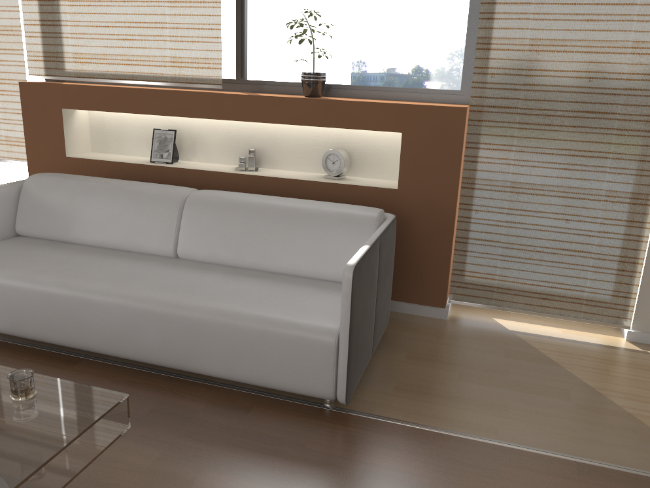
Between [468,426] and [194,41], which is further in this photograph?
[194,41]

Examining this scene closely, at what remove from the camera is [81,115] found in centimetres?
397

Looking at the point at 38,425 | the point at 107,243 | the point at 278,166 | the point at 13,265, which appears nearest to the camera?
the point at 38,425

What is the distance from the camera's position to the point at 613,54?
112 inches

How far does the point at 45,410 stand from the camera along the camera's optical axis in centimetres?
183

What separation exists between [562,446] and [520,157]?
152 cm

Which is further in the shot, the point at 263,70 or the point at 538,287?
the point at 263,70

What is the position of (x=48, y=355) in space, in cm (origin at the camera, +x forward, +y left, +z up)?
(277, 132, -53)

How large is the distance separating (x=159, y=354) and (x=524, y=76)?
2.26 metres

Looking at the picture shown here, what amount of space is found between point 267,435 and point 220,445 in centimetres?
18

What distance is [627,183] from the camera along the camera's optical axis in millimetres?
2973

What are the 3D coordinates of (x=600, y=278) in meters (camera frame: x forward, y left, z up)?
(3.14, -1.49, -0.19)

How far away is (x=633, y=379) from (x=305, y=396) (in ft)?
5.20

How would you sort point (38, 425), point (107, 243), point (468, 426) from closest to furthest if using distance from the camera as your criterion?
1. point (38, 425)
2. point (468, 426)
3. point (107, 243)

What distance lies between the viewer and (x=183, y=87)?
382 centimetres

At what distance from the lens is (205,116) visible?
3.49 meters

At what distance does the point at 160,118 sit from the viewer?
3870mm

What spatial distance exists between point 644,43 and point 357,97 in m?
1.52

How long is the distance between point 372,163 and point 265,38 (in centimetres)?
104

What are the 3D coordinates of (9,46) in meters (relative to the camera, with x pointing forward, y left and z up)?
(3.88, 2.11, 1.32)

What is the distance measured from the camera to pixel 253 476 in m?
2.01

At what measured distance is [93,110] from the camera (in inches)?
146

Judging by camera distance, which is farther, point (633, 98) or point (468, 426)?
point (633, 98)
